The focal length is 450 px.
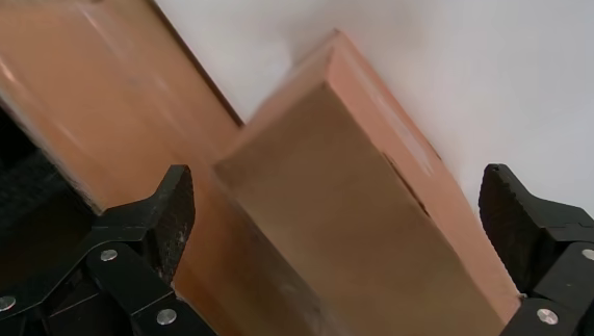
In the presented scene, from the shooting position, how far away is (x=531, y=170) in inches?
16.16

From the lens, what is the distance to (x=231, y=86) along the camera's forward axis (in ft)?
1.290

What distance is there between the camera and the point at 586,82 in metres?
0.375

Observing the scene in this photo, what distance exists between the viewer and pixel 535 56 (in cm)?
36.9

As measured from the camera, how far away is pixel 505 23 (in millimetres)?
360

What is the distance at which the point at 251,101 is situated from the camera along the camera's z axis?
1.303ft

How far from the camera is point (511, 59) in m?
0.371
